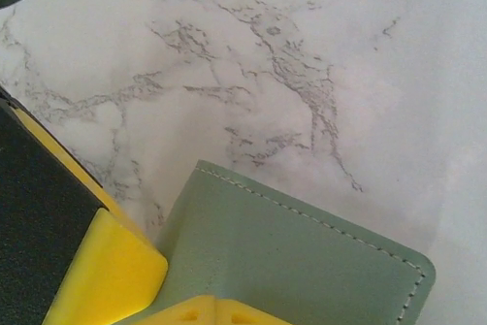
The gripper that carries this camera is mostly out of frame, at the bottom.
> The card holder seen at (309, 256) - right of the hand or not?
yes
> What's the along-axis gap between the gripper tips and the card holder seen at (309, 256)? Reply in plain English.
To be level with the card holder seen at (309, 256), the gripper must still advance 8 millimetres.
